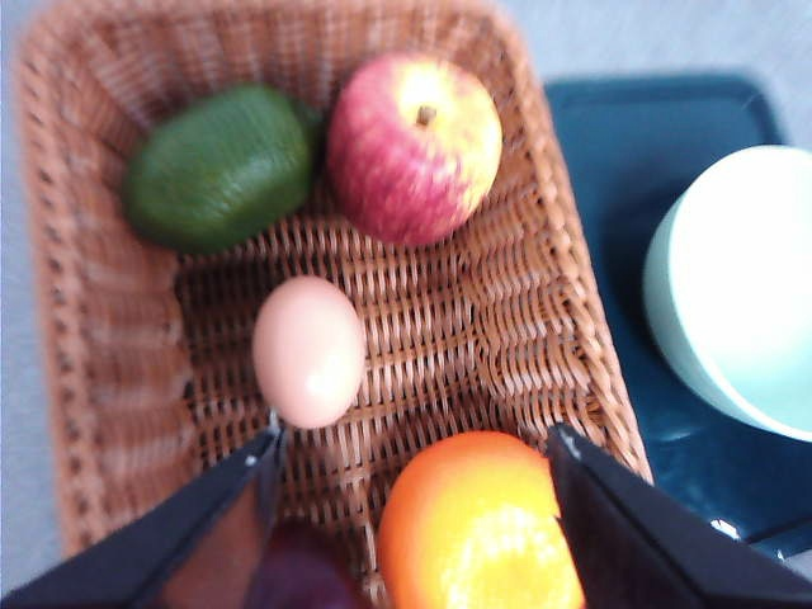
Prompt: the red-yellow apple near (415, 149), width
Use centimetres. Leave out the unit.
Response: 6.7

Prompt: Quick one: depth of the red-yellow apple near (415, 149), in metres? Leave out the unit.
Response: 0.209

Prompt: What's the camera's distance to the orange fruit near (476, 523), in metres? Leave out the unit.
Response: 0.198

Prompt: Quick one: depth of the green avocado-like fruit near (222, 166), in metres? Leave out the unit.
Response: 0.207

